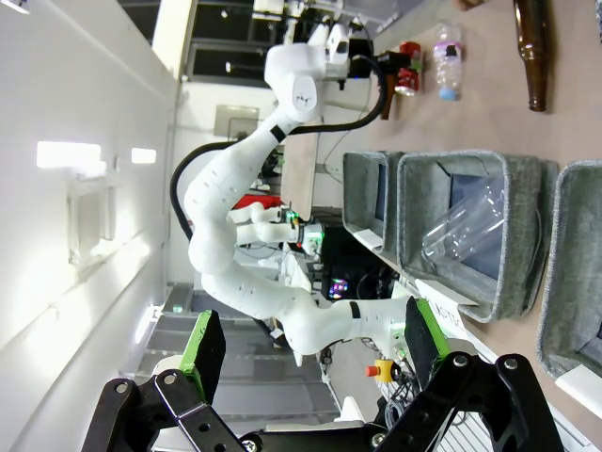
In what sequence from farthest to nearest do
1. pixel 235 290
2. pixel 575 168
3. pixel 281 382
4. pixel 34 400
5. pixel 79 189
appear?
pixel 281 382
pixel 79 189
pixel 34 400
pixel 235 290
pixel 575 168

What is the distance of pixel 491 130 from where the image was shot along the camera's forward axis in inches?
19.78

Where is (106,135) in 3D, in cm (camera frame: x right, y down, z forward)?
(-191.3, -96.1, 292.3)

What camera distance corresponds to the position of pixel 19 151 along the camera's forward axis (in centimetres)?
159.8

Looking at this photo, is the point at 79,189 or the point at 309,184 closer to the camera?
the point at 309,184

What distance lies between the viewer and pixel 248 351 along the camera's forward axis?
449.2 centimetres

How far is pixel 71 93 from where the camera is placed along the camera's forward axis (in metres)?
2.15

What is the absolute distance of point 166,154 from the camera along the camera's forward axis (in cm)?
499.3

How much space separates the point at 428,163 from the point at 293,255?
6.737 feet

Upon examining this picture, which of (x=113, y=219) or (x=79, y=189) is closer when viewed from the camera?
(x=79, y=189)

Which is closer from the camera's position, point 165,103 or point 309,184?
point 309,184

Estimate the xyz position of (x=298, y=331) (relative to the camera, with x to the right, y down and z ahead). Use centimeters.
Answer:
(-0.6, 25.8, 87.0)

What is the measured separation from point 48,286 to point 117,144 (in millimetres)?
1782

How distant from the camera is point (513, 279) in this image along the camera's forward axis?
0.37m

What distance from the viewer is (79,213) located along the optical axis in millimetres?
2520

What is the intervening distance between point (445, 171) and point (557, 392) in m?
0.43

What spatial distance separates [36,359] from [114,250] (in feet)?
5.67

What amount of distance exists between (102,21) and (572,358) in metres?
3.59

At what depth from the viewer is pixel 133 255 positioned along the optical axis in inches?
149.45

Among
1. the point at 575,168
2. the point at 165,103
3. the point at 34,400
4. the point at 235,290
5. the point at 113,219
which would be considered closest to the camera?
the point at 575,168

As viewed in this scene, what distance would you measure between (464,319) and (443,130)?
0.38 m

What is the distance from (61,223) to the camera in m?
2.23

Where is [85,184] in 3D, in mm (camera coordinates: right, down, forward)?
(-1900, -428, 2596)
